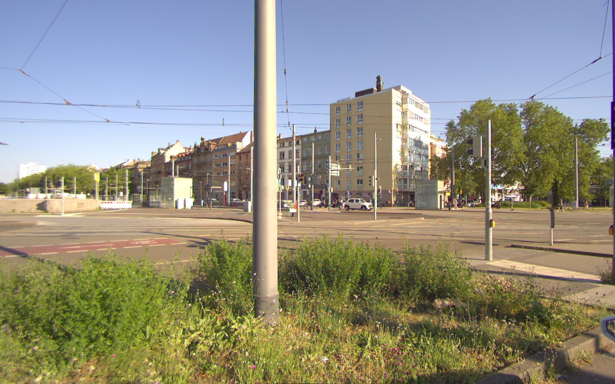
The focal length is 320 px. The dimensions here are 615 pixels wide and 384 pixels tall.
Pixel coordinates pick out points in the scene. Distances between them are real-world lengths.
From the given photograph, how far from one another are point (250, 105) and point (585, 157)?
73.9m

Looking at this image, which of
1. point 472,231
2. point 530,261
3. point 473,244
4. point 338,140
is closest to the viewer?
point 530,261

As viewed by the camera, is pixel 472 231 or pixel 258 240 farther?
pixel 472 231

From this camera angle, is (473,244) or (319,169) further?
(319,169)

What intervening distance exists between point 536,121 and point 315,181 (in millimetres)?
45357

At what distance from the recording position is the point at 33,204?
105 ft

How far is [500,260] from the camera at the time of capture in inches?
307

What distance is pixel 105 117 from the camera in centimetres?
1676

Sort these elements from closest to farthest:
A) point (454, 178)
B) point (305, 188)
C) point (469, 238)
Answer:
point (469, 238) → point (454, 178) → point (305, 188)

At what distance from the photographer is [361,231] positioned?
14125 mm

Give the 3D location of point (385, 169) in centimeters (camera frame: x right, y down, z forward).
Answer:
(1519, -487, 6374)

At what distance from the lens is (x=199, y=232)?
526 inches

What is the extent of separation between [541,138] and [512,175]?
790 centimetres

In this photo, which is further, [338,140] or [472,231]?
[338,140]

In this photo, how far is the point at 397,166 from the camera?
6563cm

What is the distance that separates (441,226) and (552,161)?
50.8m

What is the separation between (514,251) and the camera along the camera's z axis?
9116mm

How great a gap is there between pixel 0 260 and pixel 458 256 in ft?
36.7

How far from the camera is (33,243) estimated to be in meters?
10.1

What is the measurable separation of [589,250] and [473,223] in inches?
370

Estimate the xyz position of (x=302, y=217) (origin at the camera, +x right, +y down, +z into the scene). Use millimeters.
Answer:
(-551, 1662, 23311)

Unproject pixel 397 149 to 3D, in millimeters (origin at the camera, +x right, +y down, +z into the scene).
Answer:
(18390, -8902, 65766)

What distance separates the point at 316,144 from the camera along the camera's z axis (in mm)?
75962
